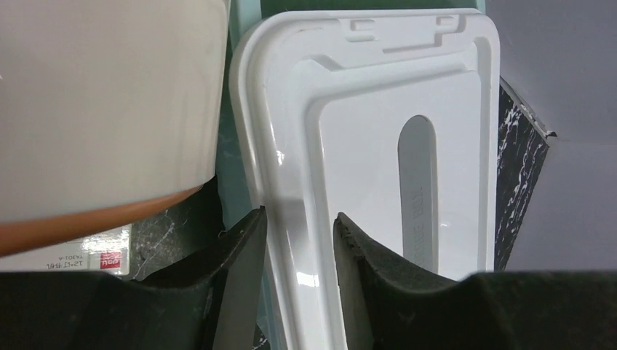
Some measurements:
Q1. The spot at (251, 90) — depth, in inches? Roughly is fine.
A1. 5 in

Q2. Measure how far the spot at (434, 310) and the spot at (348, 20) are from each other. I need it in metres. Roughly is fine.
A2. 0.15 m

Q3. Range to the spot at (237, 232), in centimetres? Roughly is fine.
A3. 11 cm

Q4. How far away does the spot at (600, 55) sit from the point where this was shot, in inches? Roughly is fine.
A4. 18 in

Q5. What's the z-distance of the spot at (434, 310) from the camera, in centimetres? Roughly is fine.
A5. 4 cm

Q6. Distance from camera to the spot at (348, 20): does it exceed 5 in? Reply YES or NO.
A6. YES

